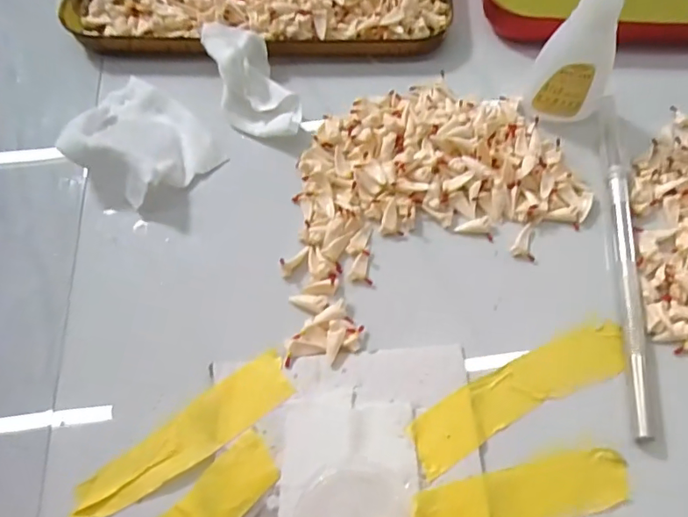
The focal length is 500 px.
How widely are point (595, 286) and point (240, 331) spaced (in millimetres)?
162

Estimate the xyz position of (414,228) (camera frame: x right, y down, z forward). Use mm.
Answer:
(32, -13, 217)

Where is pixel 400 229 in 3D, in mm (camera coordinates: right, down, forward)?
(25, -12, 216)

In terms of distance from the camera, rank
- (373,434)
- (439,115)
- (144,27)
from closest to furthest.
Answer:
(373,434) < (439,115) < (144,27)

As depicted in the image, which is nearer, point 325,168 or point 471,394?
point 471,394

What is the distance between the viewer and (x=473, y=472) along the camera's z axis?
173mm

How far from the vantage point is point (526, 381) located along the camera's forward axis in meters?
0.186

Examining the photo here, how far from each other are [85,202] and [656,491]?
0.843ft

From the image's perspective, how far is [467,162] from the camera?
218 mm

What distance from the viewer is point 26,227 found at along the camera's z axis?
0.730 ft

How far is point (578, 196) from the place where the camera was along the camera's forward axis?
0.215m

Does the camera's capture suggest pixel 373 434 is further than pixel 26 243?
No

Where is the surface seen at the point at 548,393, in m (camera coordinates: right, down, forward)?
(0.077, 0.051, 0.184)

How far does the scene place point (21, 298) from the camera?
20.8 cm

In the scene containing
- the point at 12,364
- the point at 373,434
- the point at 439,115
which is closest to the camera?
the point at 373,434

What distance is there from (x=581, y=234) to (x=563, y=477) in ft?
0.328

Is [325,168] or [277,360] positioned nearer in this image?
[277,360]

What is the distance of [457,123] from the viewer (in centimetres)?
22.7

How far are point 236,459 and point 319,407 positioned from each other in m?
0.033

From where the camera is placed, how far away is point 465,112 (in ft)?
0.777

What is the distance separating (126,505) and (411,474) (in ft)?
0.324

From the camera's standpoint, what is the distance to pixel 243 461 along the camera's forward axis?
0.581 ft

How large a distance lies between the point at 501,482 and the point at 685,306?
4.05 inches
